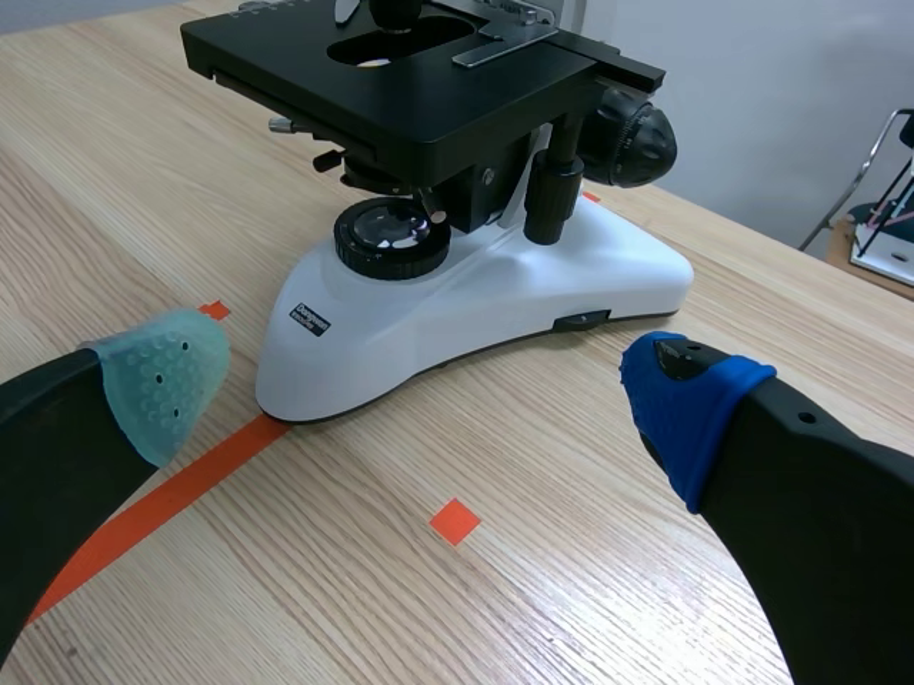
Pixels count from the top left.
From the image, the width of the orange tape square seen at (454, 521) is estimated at 19 mm.
